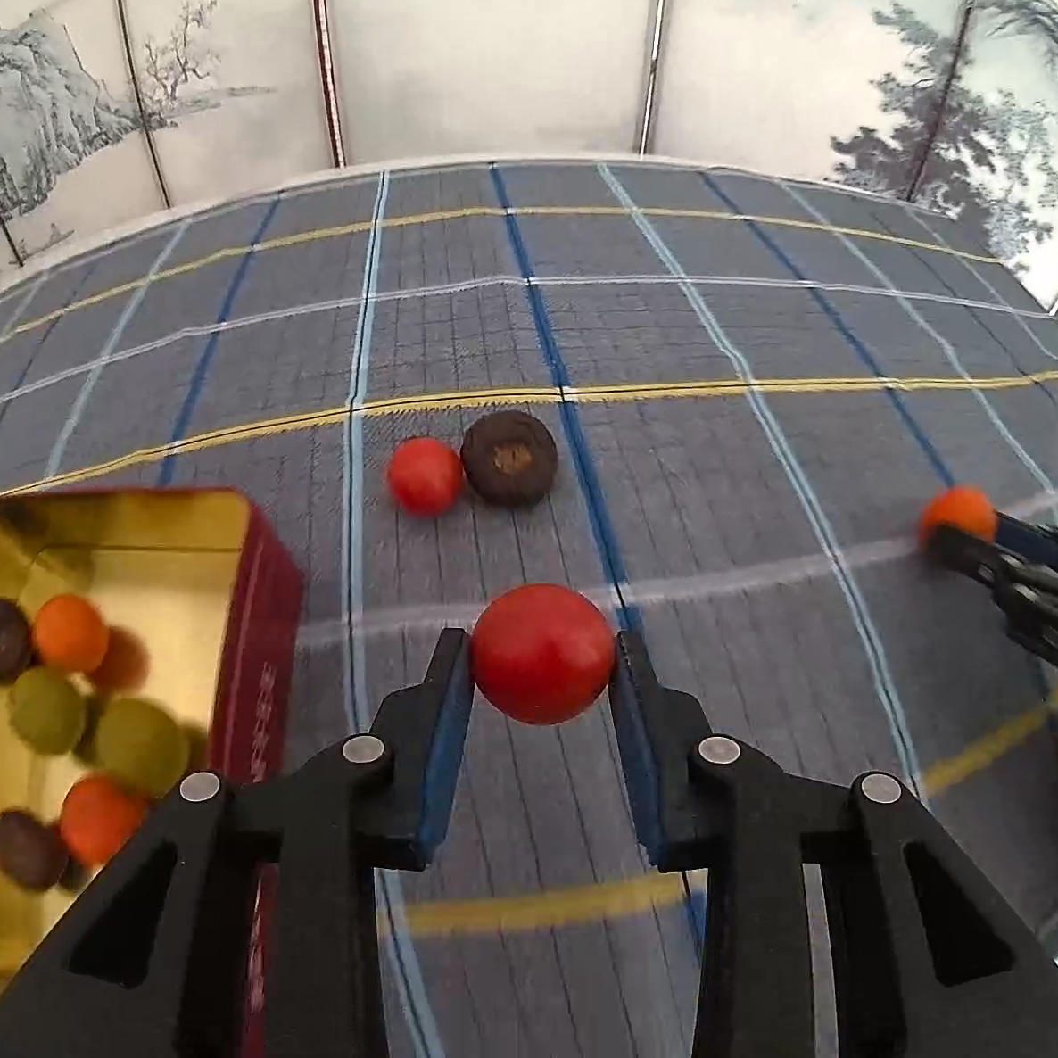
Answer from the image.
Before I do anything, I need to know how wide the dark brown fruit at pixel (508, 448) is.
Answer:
3.9 centimetres
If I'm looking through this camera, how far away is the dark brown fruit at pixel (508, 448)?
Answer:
21.8 centimetres
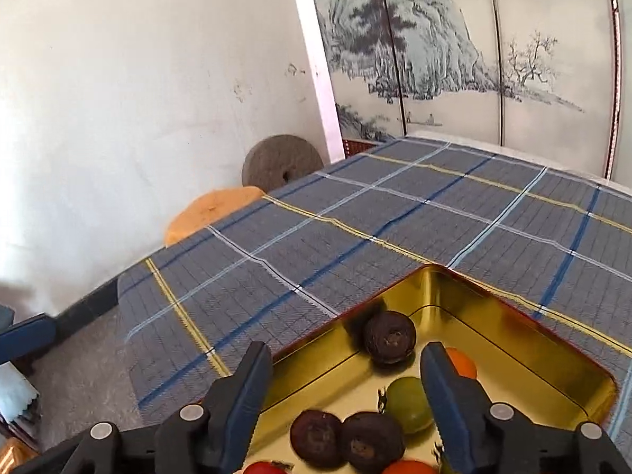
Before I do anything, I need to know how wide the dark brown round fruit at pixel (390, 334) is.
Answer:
3.9 centimetres
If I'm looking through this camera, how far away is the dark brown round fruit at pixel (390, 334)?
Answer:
23.1 centimetres
